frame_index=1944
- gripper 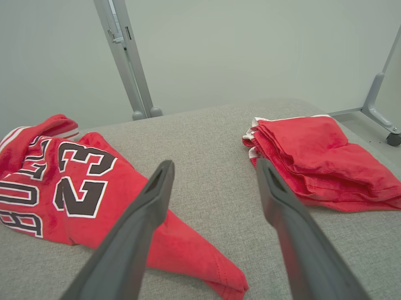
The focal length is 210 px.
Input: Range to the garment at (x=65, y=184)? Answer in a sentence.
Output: The camera is 22.7 centimetres from the garment at (x=65, y=184).
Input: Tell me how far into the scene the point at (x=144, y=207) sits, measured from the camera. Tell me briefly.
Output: 8.0 centimetres.
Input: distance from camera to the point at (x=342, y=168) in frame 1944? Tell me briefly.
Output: Estimated at 22.0 centimetres.
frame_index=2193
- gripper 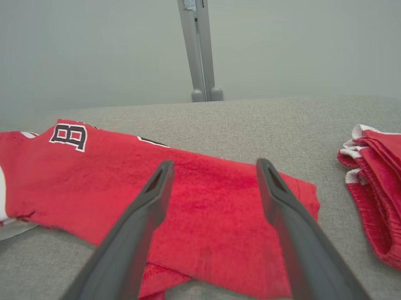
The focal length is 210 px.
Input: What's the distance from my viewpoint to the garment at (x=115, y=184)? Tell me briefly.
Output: Roughly 20.4 centimetres.
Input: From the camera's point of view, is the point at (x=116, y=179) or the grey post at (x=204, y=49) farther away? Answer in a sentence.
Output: The more distant is the grey post at (x=204, y=49).
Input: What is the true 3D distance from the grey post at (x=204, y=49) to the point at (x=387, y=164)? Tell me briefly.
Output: Straight line: 50.1 centimetres.
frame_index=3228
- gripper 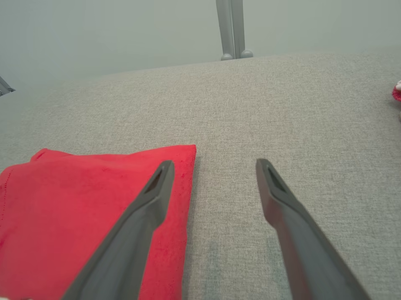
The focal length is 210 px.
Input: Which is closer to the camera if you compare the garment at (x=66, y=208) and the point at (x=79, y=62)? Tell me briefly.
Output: The garment at (x=66, y=208), it seems.
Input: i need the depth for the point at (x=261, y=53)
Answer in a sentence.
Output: I'd estimate 60.5 centimetres.
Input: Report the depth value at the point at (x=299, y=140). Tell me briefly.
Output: 21.5 centimetres.
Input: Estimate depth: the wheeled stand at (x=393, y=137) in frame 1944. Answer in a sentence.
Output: It's roughly 80.1 centimetres from the lens.
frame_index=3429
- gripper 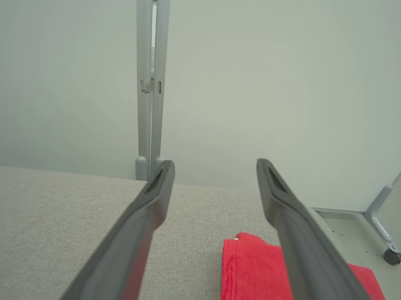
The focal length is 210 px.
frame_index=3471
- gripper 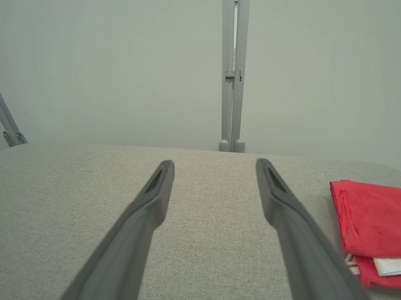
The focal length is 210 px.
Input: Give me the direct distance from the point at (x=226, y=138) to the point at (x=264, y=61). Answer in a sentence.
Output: It comes to 27.7 centimetres.
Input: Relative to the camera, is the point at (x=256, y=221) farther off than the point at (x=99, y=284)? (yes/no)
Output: yes
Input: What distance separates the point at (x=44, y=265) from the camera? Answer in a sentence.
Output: The point at (x=44, y=265) sits about 26.8 centimetres away.
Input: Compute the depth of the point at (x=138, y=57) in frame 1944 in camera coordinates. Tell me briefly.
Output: Approximately 59.2 centimetres.
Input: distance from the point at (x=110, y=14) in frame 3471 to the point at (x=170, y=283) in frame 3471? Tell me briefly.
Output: About 68.1 centimetres, straight-line.
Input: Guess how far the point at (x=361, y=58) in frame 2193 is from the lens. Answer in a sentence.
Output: The camera is 49.2 centimetres from the point at (x=361, y=58) in frame 2193.
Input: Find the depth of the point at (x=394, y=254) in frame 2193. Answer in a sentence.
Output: It's about 13.7 centimetres away.
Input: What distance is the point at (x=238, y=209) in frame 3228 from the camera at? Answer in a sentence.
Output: I'd say 18.4 centimetres.
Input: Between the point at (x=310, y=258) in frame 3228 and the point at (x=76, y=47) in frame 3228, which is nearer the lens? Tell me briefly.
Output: Closer: the point at (x=310, y=258) in frame 3228
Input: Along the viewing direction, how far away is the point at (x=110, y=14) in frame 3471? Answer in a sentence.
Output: It's 58.0 centimetres away.
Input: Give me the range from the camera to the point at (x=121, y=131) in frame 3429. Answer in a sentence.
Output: It's 61.6 centimetres away.
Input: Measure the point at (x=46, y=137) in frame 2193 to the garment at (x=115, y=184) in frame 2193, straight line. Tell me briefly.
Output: Just about 11.1 centimetres.
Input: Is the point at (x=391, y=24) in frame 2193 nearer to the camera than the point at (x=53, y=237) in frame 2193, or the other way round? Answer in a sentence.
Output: Pretty sure it's the point at (x=53, y=237) in frame 2193.
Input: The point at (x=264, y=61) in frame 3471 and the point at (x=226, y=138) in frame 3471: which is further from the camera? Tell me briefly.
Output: The point at (x=226, y=138) in frame 3471, I'd say.
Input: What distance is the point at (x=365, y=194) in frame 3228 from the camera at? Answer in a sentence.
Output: I'd say 16.8 centimetres.
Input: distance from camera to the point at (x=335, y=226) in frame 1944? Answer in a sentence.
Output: It's about 21.9 centimetres away.
